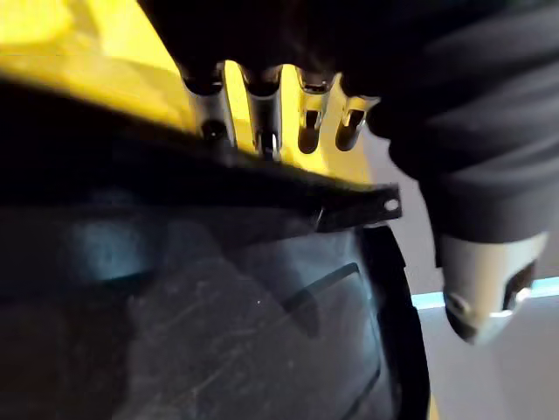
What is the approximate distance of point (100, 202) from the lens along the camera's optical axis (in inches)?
3.13

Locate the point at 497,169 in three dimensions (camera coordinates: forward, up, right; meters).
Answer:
(0.071, 0.015, 0.055)

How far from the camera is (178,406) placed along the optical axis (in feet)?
0.271

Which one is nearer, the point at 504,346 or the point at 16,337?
the point at 16,337

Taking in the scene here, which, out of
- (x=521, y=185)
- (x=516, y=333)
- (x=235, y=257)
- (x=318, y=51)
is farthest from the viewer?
(x=516, y=333)

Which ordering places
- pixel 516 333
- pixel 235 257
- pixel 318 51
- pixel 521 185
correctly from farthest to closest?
pixel 516 333 → pixel 235 257 → pixel 521 185 → pixel 318 51

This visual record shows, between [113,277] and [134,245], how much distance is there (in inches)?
0.43

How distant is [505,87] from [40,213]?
0.111 metres

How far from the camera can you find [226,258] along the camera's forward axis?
108mm

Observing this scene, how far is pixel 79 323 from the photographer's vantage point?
0.070 meters

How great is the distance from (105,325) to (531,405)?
0.699 m

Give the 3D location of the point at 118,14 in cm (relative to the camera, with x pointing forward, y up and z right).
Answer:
(14.2, 11.0, -8.7)

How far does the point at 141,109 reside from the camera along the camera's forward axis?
0.462 ft

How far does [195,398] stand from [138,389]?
0.061ft

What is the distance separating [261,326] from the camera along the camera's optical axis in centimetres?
11.3

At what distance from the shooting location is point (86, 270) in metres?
0.073

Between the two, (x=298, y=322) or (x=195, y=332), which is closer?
(x=195, y=332)

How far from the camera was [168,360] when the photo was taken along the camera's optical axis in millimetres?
84

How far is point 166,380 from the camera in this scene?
0.082m

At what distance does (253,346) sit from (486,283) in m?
0.094

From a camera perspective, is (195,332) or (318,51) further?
(195,332)

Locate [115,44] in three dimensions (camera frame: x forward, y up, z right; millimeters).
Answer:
(137, 91, -86)

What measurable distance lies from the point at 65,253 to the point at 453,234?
120 millimetres
